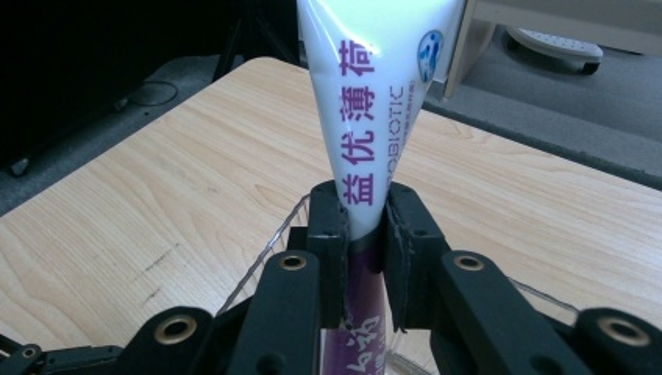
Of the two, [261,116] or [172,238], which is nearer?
[172,238]

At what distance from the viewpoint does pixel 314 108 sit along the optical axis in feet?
1.231

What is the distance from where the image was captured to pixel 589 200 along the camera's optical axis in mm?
282

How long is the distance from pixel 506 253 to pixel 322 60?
0.232 m

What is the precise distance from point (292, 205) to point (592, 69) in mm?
1758

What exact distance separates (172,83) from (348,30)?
5.574 ft

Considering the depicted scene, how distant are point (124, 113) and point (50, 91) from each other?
0.281 metres

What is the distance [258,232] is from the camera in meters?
0.269

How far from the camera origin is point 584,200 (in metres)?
0.282

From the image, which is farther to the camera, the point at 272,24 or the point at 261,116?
the point at 272,24

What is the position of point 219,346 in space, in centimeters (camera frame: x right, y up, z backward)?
(-2.1, -3.0, -6.4)

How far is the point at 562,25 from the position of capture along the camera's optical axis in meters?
1.028

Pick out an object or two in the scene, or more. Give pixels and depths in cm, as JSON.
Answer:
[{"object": "toothpaste tube", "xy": [367, 100], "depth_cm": 7.7}]

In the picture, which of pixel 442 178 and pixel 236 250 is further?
pixel 442 178

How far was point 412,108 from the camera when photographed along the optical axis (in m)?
0.080

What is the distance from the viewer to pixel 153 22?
1312 mm

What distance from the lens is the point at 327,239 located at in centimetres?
7.8

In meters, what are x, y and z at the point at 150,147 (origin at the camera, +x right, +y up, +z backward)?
(-0.180, 0.041, -0.339)
